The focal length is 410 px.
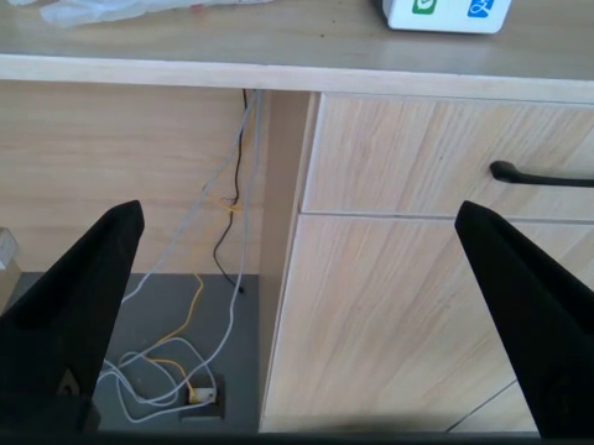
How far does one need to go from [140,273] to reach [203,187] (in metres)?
0.426

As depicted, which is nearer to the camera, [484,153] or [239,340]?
[484,153]

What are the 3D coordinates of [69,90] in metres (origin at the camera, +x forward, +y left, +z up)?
(0.790, 0.452, 0.262)

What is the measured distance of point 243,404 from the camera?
1.029 m

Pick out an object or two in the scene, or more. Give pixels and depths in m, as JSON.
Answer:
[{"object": "drawers", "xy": [436, 161], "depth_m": 0.359}]

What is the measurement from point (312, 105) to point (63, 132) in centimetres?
76.4

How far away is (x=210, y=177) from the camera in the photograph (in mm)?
963

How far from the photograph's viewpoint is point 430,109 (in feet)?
1.025

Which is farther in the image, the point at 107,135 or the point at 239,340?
the point at 239,340

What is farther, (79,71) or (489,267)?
(79,71)

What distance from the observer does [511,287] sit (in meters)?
0.105

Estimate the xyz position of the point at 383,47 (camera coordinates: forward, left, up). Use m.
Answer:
(0.309, -0.063, 0.129)

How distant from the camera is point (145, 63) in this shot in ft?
0.863

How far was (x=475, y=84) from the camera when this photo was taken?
0.983ft

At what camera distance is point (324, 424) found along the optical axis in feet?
2.929

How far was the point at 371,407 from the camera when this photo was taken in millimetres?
828

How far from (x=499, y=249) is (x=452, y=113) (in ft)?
0.767

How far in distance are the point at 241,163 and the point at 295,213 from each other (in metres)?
0.565
